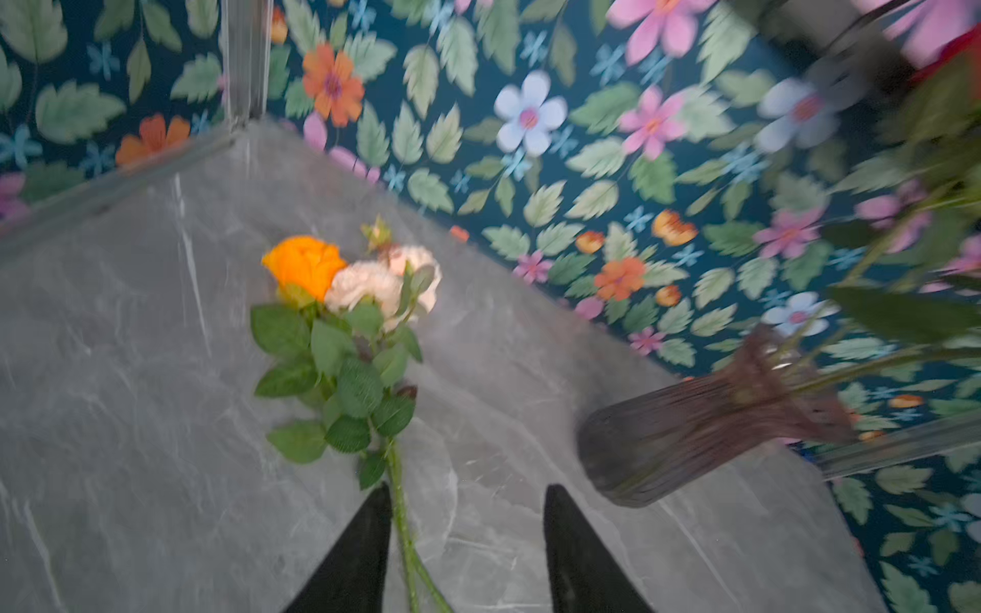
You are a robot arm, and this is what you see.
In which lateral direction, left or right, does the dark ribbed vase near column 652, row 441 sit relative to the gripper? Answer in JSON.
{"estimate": "right"}
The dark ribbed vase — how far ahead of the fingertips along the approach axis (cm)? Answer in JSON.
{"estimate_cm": 18.7}
